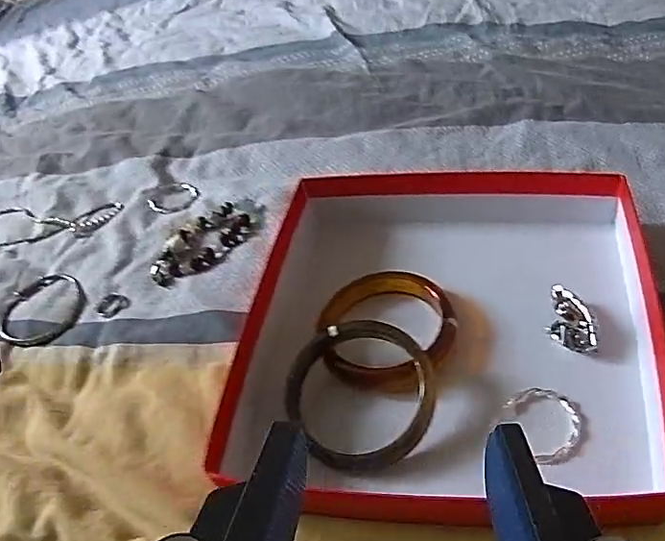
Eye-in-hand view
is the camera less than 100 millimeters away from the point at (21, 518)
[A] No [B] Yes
[A]
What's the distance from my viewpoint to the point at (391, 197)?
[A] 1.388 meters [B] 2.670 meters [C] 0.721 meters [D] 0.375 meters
[D]
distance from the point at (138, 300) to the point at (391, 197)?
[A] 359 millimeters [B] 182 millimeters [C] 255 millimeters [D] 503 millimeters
[B]
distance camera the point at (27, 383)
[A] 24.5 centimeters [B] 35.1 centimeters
[B]
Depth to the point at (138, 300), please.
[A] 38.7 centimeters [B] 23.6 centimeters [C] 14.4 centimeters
[A]
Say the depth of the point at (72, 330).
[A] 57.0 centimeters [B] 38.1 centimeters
[B]
